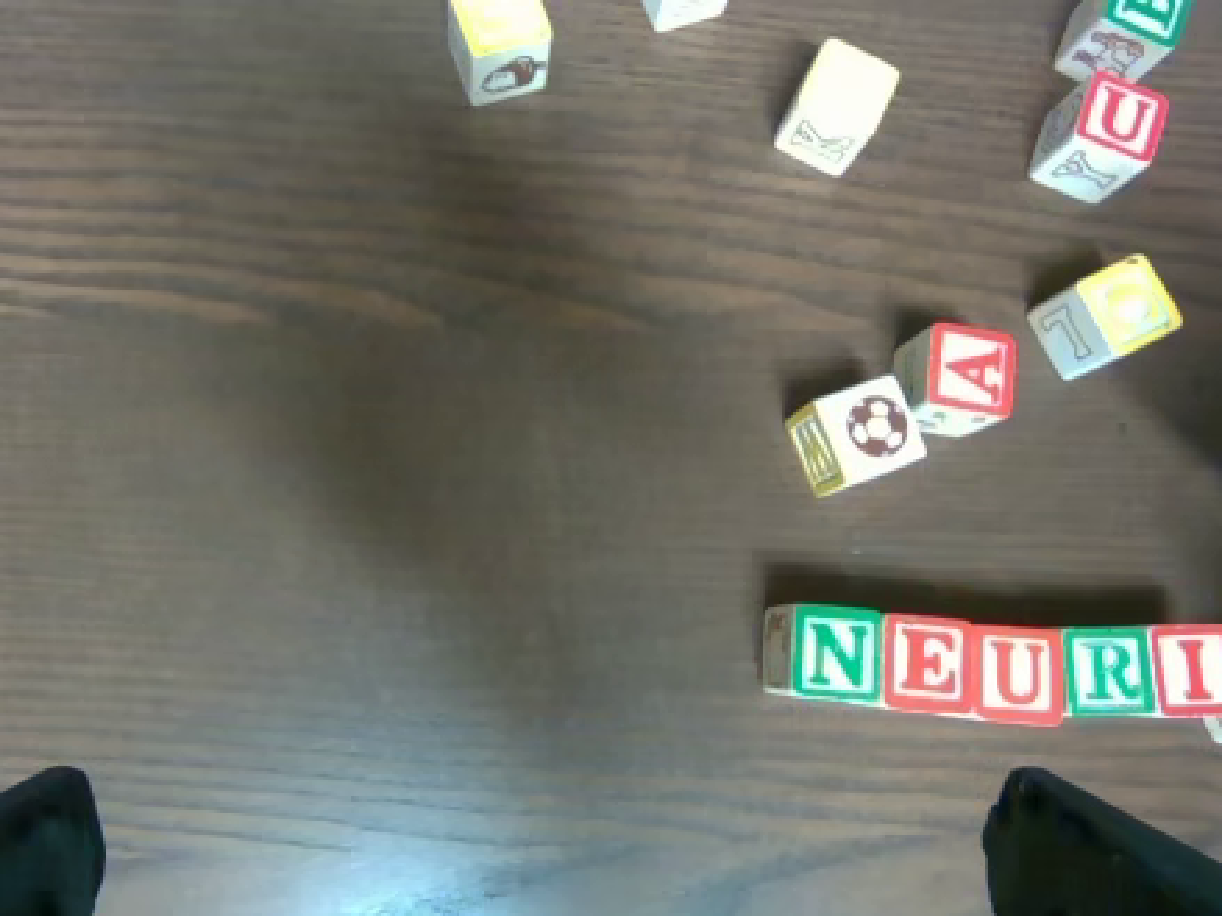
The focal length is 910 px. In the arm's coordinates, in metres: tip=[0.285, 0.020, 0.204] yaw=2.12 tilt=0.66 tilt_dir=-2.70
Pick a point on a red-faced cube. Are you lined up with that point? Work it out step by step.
Red-faced cube: pixel (928, 686)
Spot straight below the gripper: (479, 726)
Offset right in the image: about 0.141 m
Offset up in the image: about 0.014 m
Image right, in the arm's axes = (cos(yaw), sin(yaw)) = (cos(2.12), sin(2.12)) = (-0.522, 0.853)
Image up, in the arm's axes = (-sin(yaw), cos(yaw)) = (-0.853, -0.522)
Move = offset right * image right + offset up * image up = 0.141 * (-0.522, 0.853) + 0.014 * (-0.853, -0.522) = (-0.086, 0.113) m
Goal = tip + move = (0.285, 0.020) + (-0.086, 0.113) = (0.199, 0.133) m
Length of the move = sqrt((-0.086)^2 + 0.113^2) = 0.142 m
Lined up (within 0.02 m)? 0.142 >= 0.02, so no
